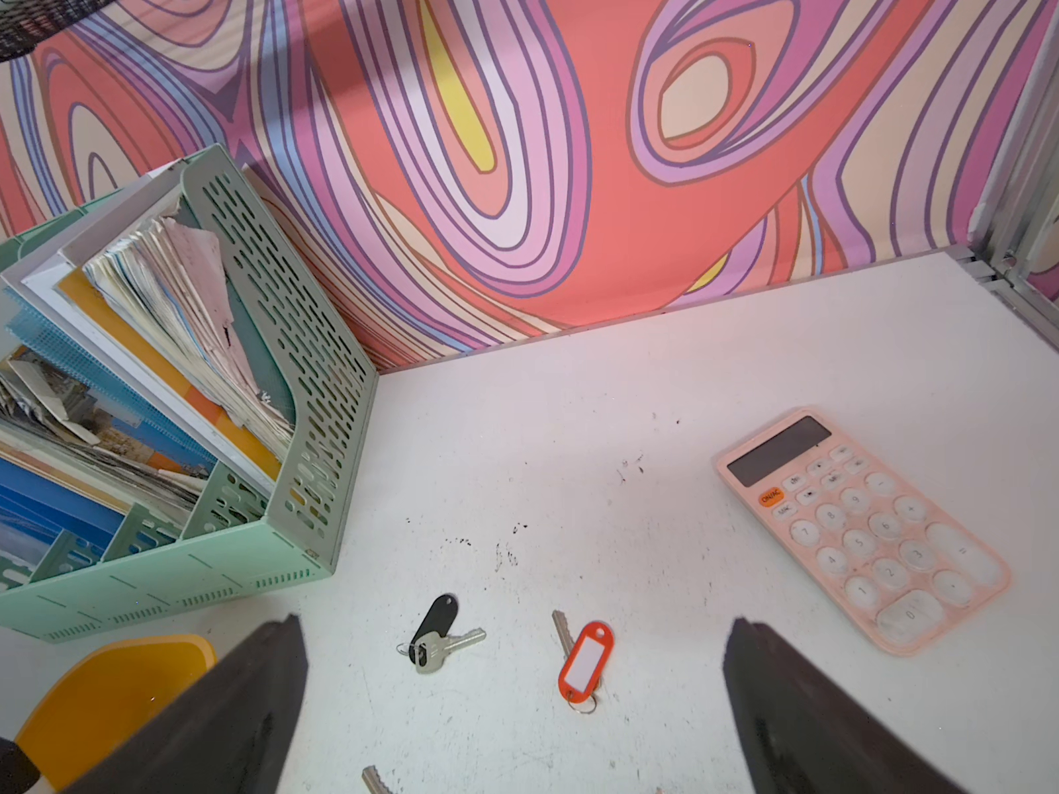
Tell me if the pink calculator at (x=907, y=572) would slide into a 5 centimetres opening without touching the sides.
No
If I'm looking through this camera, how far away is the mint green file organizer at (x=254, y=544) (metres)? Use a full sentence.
In this image, the depth of the mint green file organizer at (x=254, y=544) is roughly 0.362 metres.
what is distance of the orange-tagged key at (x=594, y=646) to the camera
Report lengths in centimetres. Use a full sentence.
The orange-tagged key at (x=594, y=646) has a depth from the camera of 29.6 centimetres.
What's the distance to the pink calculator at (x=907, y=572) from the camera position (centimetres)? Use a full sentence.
In camera coordinates, the pink calculator at (x=907, y=572) has a depth of 26.3 centimetres.
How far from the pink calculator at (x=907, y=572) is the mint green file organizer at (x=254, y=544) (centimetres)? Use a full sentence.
As the crow flies, the mint green file organizer at (x=254, y=544) to the pink calculator at (x=907, y=572) is 45.7 centimetres.
